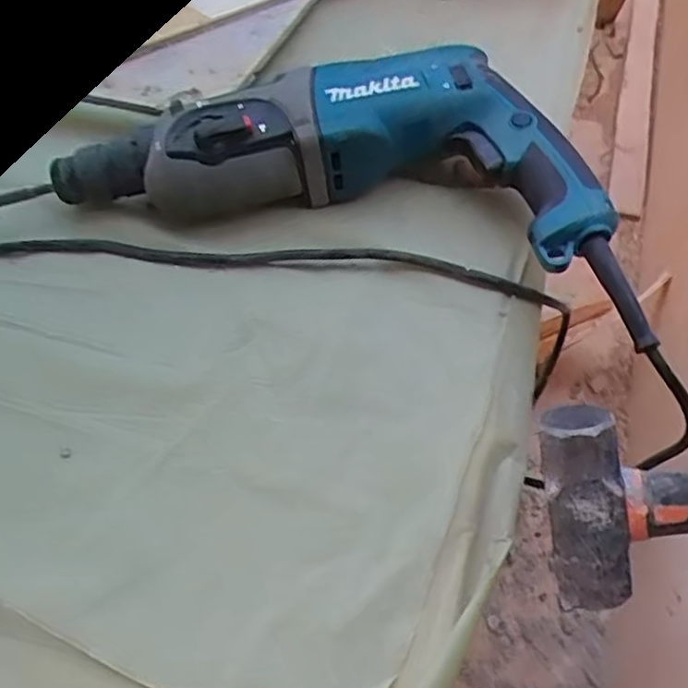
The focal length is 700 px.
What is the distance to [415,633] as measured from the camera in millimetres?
359

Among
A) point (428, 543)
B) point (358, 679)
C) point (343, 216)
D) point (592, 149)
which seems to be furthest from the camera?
point (592, 149)

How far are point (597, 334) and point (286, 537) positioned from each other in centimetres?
50.3

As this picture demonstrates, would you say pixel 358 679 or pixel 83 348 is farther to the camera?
pixel 83 348

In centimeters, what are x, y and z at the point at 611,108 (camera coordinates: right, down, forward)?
(41.1, -36.2, 107.6)

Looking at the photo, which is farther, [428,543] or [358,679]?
[428,543]

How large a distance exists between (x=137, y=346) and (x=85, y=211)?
0.128 metres

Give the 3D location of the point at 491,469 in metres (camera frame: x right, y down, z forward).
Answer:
(0.089, 0.075, 0.420)

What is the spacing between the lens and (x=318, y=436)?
428mm

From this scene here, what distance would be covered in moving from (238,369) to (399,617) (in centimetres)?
18.3

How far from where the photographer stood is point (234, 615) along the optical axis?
0.366m

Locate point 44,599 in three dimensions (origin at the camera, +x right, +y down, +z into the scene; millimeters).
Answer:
(-159, 136, 373)

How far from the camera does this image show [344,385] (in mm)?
449

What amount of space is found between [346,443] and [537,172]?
24.6cm

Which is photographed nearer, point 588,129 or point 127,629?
point 127,629

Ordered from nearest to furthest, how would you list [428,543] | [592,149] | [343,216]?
[428,543] < [343,216] < [592,149]

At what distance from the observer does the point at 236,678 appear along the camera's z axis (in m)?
0.348

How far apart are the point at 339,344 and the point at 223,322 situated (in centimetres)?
7.9

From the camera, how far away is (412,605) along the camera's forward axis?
14.46 inches

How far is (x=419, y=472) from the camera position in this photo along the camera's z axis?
0.416 m

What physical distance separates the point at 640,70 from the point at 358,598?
108.9 centimetres

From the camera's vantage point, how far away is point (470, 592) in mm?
373

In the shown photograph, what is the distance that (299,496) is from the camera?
406 millimetres
